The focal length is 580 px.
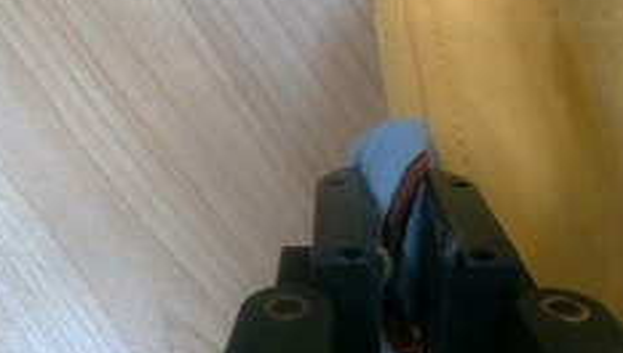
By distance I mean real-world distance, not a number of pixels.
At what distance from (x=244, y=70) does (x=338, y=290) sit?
0.342ft

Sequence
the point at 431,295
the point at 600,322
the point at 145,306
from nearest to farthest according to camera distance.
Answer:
1. the point at 600,322
2. the point at 431,295
3. the point at 145,306

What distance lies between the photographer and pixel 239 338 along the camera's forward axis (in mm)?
66

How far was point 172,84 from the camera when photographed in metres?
0.166

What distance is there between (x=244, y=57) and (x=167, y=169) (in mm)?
39

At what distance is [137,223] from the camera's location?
0.523 ft

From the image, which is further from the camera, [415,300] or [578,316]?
[415,300]

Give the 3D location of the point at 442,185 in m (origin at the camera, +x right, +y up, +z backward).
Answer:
(0.023, -0.002, -0.101)

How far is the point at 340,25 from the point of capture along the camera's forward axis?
0.177m

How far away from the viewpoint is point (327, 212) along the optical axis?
0.308 feet

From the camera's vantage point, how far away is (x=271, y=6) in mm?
174

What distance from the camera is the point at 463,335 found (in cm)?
7.7

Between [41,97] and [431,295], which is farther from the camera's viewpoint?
[41,97]

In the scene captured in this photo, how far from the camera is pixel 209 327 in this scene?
159 millimetres

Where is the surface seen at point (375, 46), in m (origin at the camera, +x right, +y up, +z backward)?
(0.020, 0.039, -0.178)

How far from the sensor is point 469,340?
7.8 centimetres

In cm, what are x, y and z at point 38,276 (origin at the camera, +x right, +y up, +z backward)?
(-7.1, -2.6, -15.3)

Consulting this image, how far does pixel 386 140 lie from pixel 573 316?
6.1cm

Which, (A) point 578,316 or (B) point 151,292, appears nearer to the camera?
(A) point 578,316

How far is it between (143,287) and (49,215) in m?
0.031

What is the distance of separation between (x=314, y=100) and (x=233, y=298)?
0.201 feet

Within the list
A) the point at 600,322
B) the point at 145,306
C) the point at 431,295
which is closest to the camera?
the point at 600,322
